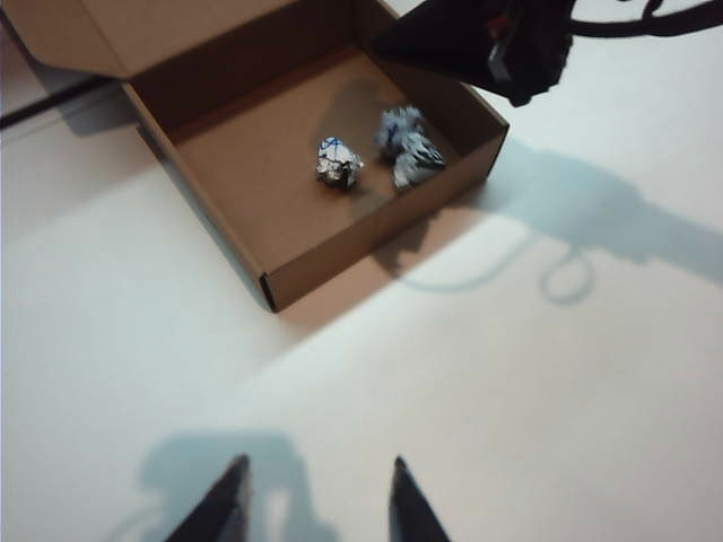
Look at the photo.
Estimate the real-world distance between the point at <690, 216> and the point at <430, 70>.
28.1 centimetres.
What's farther from the viewpoint: the point at <216, 281> or the point at <430, 70>?
The point at <216, 281>.
Guess how far the point at <252, 163> is from the lens.
41.1 centimetres.
I wonder if the point at <324, 265> is further away from the camera than the point at <690, 216>. True or false?
False.
At what distance from the camera does the point at <412, 180> appear?
38.6 centimetres.
Along the viewing direction, how far away is the point at <632, 259>?
39.1 centimetres.
Give the 3D distance separating the point at <632, 259> and the point at <324, 265>.
23.4 centimetres.
